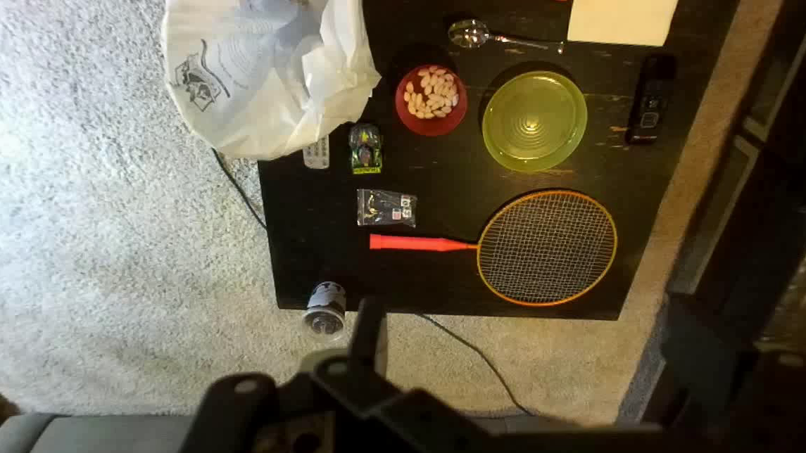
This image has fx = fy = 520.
estimated width of the green plate	18.9 centimeters.
the racket camera distance	109.1 centimeters.
the green plate depth from viewpoint	92.7 centimeters.
real distance the racket at (548, 248) to the spoon at (470, 33)	46.6 centimeters.
